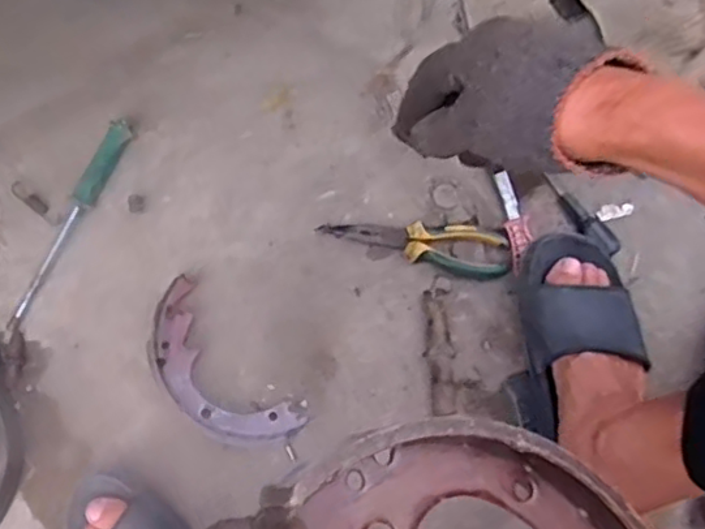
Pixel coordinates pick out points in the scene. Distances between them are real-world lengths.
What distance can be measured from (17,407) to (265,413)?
0.260 metres

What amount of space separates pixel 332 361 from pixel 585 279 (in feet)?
0.856

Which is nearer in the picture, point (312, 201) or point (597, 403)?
point (597, 403)

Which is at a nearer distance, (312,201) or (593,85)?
(593,85)

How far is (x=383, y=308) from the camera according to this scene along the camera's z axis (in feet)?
2.564

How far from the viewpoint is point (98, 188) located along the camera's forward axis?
2.522ft

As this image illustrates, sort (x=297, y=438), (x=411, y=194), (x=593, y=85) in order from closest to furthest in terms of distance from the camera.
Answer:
1. (x=593, y=85)
2. (x=297, y=438)
3. (x=411, y=194)

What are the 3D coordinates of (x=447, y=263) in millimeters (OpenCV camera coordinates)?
(96, 0, 793)

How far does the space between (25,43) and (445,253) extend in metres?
0.505

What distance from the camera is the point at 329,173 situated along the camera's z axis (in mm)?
815

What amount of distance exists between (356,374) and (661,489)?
289mm

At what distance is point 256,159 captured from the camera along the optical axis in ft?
2.672

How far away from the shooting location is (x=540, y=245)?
0.768m

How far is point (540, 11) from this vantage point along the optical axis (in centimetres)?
87.0

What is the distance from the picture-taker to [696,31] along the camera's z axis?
32.87 inches

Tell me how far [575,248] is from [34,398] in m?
0.573

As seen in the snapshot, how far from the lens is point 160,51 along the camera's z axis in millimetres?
820

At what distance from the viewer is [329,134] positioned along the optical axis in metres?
0.827

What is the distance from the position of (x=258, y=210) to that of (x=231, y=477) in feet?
0.936

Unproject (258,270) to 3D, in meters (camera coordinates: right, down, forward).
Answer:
(-0.102, 0.007, 0.781)

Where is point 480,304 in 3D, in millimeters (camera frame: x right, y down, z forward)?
(131, 43, 799)

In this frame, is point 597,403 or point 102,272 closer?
point 597,403

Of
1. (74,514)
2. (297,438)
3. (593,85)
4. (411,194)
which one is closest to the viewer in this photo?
(593,85)
